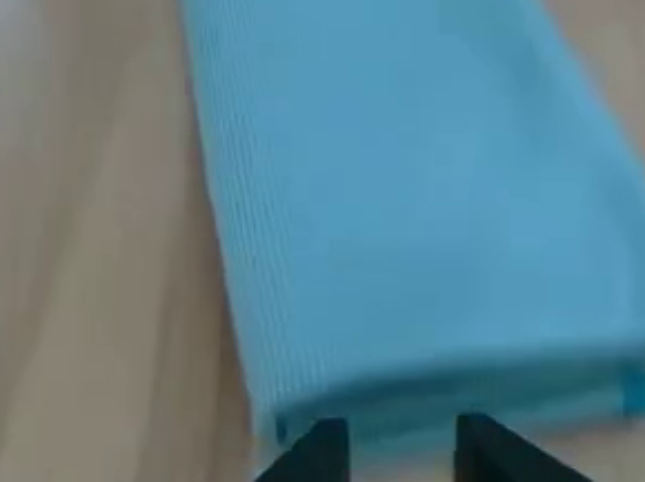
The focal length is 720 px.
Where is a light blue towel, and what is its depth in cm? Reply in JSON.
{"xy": [468, 274], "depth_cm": 13.6}
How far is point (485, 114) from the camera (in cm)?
16.5
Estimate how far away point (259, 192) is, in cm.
15.1
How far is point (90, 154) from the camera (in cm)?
17.7
